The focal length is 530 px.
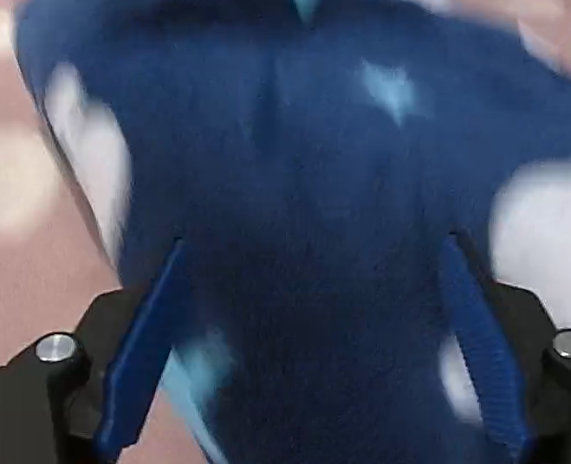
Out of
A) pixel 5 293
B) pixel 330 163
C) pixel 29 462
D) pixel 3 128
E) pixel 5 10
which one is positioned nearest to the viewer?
pixel 29 462

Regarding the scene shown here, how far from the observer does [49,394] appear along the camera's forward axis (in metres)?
0.071

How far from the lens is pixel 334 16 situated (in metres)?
0.204

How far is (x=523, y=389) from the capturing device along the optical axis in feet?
0.237

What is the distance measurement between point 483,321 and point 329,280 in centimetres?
5.7

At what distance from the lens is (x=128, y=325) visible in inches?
3.52

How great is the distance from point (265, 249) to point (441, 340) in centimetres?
5.4

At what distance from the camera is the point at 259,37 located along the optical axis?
0.195 metres

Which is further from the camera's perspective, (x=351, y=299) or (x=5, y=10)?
(x=5, y=10)

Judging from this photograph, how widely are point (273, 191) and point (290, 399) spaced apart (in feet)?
0.197

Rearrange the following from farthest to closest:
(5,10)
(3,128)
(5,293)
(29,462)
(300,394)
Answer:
(5,10) → (3,128) → (5,293) → (300,394) → (29,462)

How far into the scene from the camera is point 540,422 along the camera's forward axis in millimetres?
67

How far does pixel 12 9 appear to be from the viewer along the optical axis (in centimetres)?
49.4

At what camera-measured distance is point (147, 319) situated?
94 mm

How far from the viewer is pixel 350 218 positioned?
0.150 m

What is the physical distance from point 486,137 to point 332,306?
77 mm

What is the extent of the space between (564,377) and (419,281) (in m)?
0.069

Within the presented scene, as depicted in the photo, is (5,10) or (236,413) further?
(5,10)

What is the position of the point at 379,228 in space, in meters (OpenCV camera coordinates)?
(0.026, -0.001, 0.148)

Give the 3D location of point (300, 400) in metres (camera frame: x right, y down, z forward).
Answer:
(0.003, 0.044, 0.132)

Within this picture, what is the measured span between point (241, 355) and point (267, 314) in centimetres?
1.3

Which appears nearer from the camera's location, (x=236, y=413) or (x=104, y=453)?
(x=104, y=453)

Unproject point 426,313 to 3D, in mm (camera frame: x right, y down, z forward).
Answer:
(36, 22, 136)
